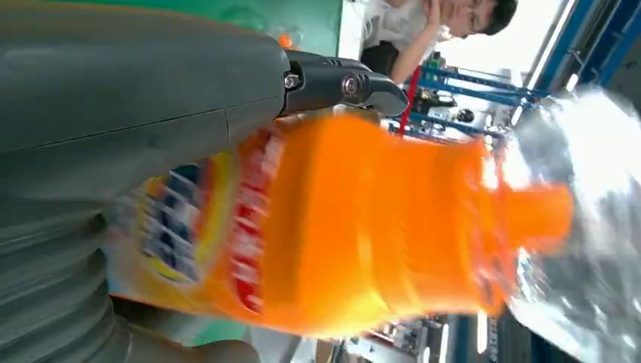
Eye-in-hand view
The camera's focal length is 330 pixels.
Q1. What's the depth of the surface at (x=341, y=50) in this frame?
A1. approx. 89.4 centimeters

